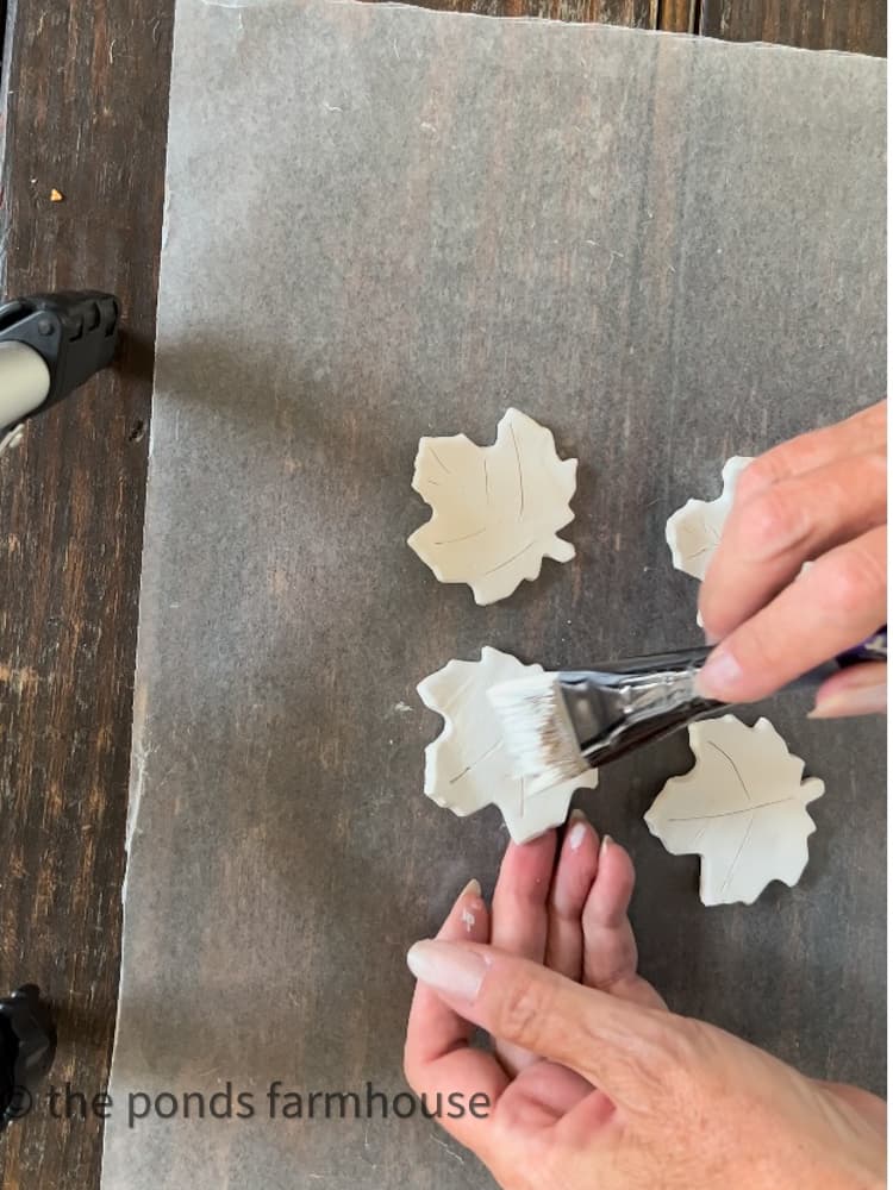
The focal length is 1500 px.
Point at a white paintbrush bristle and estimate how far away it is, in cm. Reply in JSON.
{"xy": [538, 731], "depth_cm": 34.5}
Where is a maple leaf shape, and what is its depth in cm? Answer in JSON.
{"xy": [493, 507], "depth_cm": 36.5}
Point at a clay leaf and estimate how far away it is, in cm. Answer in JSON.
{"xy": [482, 749], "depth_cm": 36.3}
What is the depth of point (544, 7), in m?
0.37
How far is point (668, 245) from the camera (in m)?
0.37
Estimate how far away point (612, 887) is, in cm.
36.0
